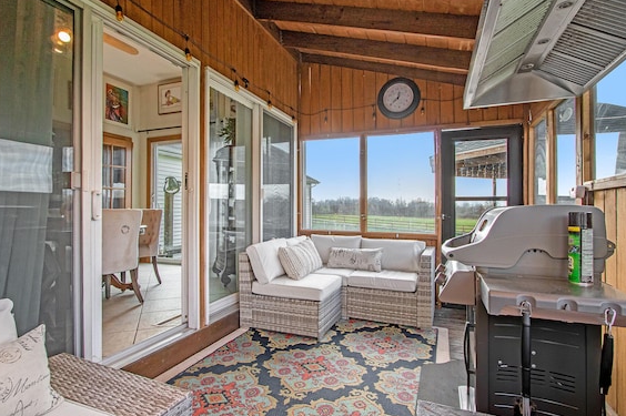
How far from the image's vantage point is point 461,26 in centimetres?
296

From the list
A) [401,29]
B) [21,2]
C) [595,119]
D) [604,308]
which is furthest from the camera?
[401,29]

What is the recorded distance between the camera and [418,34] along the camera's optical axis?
10.2 feet

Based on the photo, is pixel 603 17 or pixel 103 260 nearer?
pixel 603 17

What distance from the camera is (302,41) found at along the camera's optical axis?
4.19 m

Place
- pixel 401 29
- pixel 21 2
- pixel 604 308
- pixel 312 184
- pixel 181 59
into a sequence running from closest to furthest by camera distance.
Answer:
1. pixel 604 308
2. pixel 21 2
3. pixel 181 59
4. pixel 401 29
5. pixel 312 184

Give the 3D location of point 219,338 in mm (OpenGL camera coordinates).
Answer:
(-829, -1154, -2987)

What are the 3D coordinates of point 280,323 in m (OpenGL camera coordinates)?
(-0.30, -1.06, -3.13)

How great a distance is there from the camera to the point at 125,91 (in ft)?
18.2

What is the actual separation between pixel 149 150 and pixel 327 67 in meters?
3.35

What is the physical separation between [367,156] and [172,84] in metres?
3.42

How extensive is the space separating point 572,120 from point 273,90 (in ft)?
9.65

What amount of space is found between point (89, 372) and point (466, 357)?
2072mm

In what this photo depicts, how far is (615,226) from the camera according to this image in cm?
192

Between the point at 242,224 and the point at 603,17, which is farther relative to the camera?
the point at 242,224

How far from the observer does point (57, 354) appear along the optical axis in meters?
1.81

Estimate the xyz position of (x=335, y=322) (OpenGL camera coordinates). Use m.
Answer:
(0.23, -1.15, -3.44)

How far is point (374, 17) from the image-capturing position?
3226mm

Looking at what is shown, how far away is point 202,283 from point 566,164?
305 centimetres

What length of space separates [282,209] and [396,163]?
5.19 feet

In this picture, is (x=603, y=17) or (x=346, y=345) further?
(x=346, y=345)

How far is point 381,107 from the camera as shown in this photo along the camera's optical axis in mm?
4355

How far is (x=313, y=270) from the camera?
12.2 feet
